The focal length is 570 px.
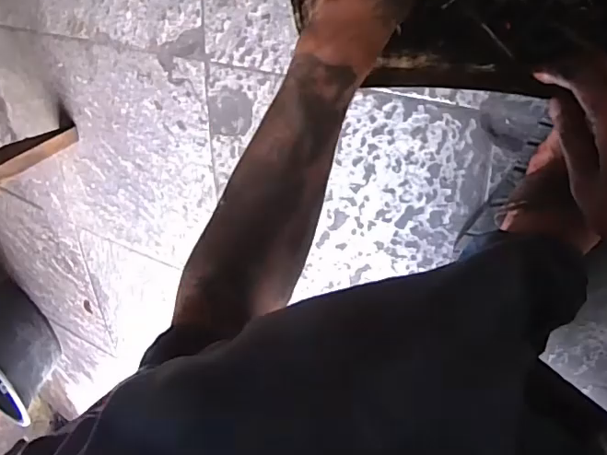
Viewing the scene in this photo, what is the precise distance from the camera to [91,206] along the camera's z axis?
2.582 ft

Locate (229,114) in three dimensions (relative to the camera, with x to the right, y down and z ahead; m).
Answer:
(-0.078, -0.114, 0.582)

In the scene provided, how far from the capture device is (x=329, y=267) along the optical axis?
627mm

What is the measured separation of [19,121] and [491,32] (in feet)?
2.326

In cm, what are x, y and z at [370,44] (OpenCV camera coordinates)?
(3.9, -11.0, 32.9)

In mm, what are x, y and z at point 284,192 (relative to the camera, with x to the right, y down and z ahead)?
(-11, -21, 351)

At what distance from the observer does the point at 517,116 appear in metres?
0.448

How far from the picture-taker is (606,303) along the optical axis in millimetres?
501

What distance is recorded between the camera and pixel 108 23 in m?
0.598

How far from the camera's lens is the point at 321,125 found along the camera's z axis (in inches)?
13.53

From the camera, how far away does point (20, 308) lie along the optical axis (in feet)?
3.653

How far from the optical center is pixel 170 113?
62.2cm

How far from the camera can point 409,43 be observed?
0.444m
